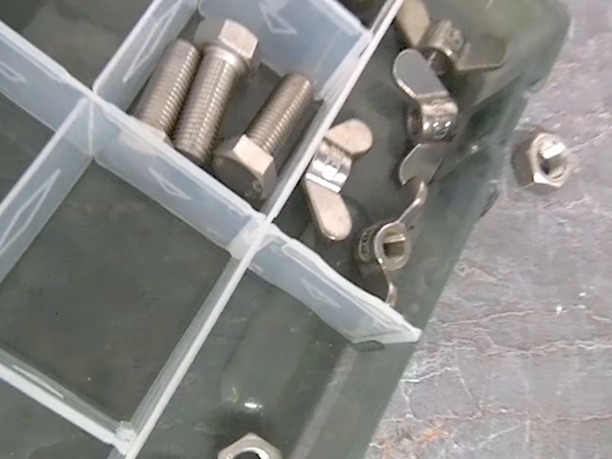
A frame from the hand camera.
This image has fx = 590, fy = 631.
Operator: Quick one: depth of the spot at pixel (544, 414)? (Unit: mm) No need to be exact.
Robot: 266
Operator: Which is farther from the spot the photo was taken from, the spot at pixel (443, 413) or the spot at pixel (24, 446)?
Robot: spot at pixel (443, 413)
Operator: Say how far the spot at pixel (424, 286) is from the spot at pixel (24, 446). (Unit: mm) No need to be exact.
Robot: 149
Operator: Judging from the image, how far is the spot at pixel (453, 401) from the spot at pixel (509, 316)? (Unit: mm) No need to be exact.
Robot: 47
